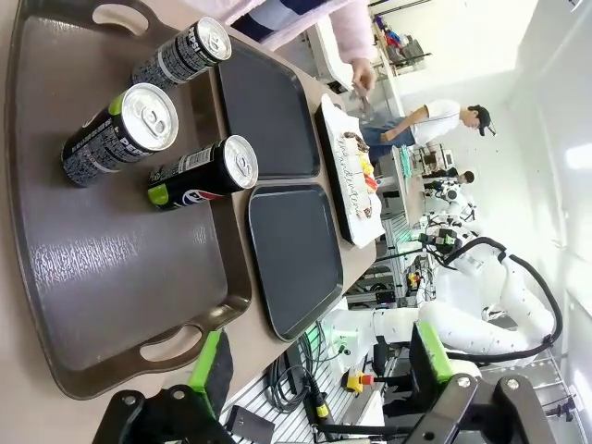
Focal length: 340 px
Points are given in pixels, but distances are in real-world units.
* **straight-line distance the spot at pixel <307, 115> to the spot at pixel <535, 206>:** 450 cm
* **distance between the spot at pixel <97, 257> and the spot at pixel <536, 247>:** 505 cm
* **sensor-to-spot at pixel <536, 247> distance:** 385 cm
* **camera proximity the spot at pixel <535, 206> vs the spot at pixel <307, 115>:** The spot at pixel <307, 115>
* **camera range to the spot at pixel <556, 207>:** 339 cm
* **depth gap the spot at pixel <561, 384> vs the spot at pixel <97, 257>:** 268 cm
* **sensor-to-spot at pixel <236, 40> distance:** 56 cm
